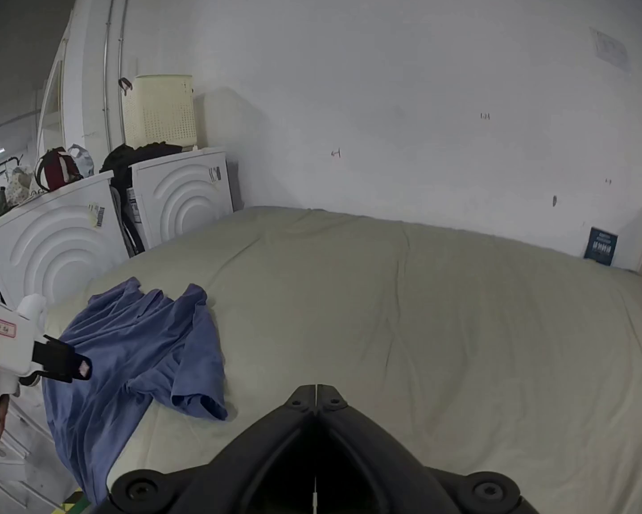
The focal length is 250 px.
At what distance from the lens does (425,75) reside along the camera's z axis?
80.4 cm

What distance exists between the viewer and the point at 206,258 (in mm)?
693

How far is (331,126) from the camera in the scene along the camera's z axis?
1076mm

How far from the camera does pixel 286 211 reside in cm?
112.5

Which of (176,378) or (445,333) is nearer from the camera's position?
(176,378)

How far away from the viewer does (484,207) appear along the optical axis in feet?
2.940

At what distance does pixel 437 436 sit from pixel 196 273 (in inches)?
24.56

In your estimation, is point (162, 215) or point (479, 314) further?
point (162, 215)

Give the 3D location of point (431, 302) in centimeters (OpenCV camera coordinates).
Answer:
(21.4, 8.5, 45.4)

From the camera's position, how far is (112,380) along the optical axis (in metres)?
0.265

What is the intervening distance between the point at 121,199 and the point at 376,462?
1176mm

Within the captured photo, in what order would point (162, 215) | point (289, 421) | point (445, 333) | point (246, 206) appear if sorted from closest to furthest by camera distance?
1. point (289, 421)
2. point (445, 333)
3. point (162, 215)
4. point (246, 206)

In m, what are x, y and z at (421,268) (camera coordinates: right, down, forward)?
(0.245, 0.025, 0.585)

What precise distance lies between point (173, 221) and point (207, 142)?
71.3cm

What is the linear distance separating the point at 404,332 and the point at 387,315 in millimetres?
51

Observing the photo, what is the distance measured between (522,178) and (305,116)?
993 mm

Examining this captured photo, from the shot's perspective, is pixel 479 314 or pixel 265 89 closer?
pixel 479 314

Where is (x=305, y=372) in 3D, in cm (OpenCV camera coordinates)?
(-2.1, 15.8, 32.3)

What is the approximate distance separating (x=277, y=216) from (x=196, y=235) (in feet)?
1.123

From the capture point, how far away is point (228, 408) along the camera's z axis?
26.7cm

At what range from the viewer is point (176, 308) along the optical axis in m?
0.409

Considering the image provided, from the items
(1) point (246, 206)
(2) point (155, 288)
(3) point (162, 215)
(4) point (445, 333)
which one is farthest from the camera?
(1) point (246, 206)

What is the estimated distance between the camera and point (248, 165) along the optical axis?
136.4 centimetres
